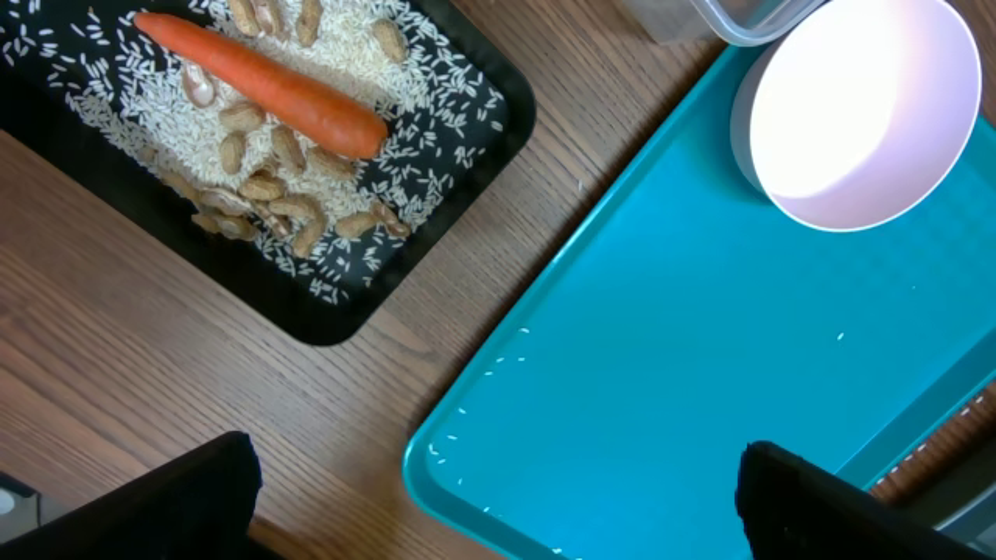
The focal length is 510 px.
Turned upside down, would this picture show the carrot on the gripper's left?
no

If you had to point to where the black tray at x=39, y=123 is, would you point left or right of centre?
left

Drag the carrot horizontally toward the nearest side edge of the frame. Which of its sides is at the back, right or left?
right

